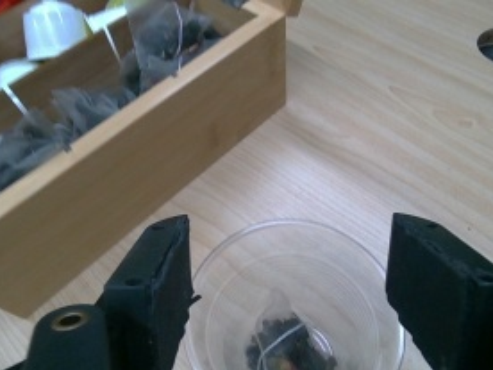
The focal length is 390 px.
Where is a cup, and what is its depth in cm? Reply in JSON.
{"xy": [52, 20], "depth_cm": 25.0}
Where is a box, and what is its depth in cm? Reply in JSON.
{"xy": [8, 252], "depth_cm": 19.0}
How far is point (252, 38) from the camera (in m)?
0.23
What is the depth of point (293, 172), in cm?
26.6
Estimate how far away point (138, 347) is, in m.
0.07
